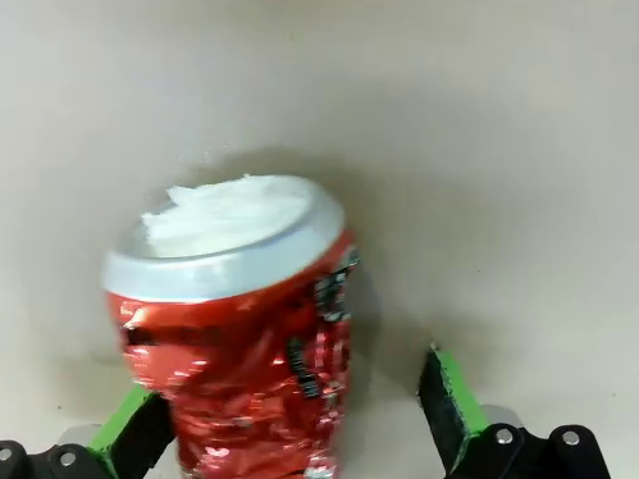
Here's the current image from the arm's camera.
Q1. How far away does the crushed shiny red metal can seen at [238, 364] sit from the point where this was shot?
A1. Approx. 9 cm

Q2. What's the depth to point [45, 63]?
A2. Approx. 10 cm

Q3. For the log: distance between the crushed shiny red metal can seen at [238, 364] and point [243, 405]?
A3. Approx. 1 cm

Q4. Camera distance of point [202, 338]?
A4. Approx. 9 cm

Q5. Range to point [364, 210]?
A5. Approx. 13 cm

